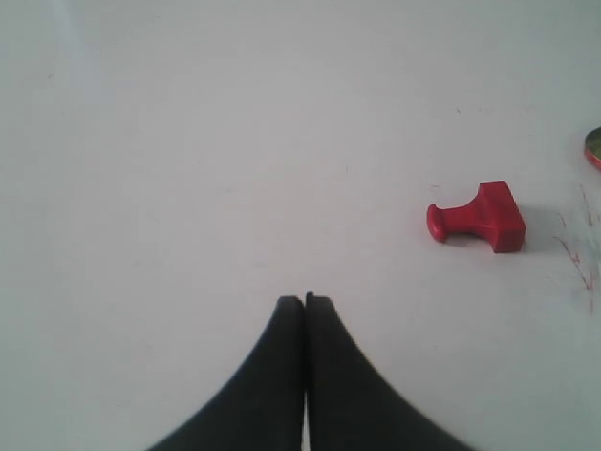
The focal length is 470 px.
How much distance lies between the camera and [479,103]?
15.77 inches

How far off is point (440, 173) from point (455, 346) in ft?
0.452

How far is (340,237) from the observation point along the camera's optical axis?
29.6cm

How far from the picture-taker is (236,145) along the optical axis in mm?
360

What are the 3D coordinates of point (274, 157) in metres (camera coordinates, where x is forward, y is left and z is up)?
(0.351, 0.019, 0.051)

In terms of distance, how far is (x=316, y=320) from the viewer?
101 millimetres

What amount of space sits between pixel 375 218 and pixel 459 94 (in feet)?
0.581

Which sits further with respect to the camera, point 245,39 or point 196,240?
point 245,39

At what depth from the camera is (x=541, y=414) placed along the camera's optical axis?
222mm

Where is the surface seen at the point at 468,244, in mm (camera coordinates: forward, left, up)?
(293, -104, -11)

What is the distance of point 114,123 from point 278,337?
0.338 metres

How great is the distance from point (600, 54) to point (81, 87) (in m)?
0.492

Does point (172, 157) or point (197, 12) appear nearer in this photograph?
point (172, 157)

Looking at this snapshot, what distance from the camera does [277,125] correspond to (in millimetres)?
380

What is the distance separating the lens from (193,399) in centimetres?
22.6

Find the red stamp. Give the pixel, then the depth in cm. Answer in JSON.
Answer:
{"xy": [480, 217], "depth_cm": 28.8}

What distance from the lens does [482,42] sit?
0.482m

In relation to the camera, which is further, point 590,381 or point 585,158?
point 585,158
